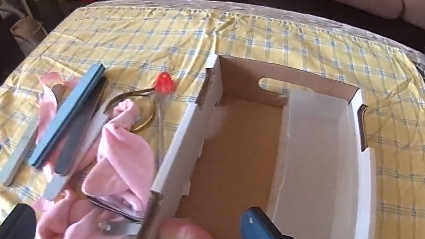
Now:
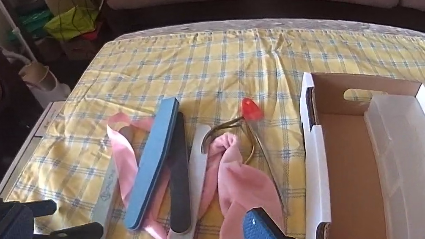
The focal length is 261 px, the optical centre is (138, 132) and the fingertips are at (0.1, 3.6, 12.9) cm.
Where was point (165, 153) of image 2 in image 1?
[75, 110]
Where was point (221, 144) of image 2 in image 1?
[121, 108]
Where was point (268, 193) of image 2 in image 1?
[143, 159]
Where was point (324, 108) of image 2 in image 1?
[237, 93]
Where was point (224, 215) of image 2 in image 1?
[94, 168]
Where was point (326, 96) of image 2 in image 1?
[239, 81]
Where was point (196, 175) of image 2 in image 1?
[90, 132]
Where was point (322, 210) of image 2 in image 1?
[157, 180]
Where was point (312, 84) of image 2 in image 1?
[212, 65]
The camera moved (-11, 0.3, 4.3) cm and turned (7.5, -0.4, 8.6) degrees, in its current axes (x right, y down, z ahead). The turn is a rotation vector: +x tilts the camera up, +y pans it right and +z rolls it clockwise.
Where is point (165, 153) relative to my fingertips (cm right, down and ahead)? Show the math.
Match in image 1: (75, 110)
Lens distortion: small
Corrected for the turn = (75, 110) rotated by (-7.5, 0.4, -8.6) degrees = (77, 154)
Parallax in x = 77 − 165 = -88 px
Pixels from centre = 77 − 138 = -61 px
Depth = (focal length × move right − pixels from centre × move ahead) / parallax = (261 × (-11) − (-61) × 4.3) / (-88) = (-2871 − (-262.3)) / (-88) = -2608.7 / (-88) = 29.6 cm
Right of the camera = (x − centre x) × depth / focal length = (165 − 138) × 29.6 / 261 = 3.1 cm
Down from the camera = (y − centre y) × depth / focal length = (153 − 132) × 29.6 / 261 = 2.4 cm
Offset = (right, down, depth) − fingertips = (3.1, 2.4, 29.6) − (0.1, 3.6, 12.9) = (3.0, -1.2, 16.7) cm
Is that point where the fingertips would close? no
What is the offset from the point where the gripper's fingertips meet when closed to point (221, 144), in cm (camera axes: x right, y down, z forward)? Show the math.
Match in image 1: (121, 108)
Lens distortion: small
Corrected for the turn = (121, 108) rotated by (-7.5, 0.4, -8.6) degrees = (122, 145)
Parallax in x = 122 − 221 = -99 px
Pixels from centre = 122 − 138 = -16 px
Depth = (focal length × move right − pixels from centre × move ahead) / parallax = (261 × (-11) − (-16) × 4.3) / (-99) = (-2871 − (-68.8)) / (-99) = -2802.2 / (-99) = 28.3 cm
Right of the camera ≈ 9.3 cm
Down from the camera ≈ 1.3 cm
Offset = (right, down, depth) − fingertips = (9.3, 1.3, 28.3) − (0.1, 3.6, 12.9) = (9.2, -2.3, 15.4) cm
Is that point where the fingertips would close? no
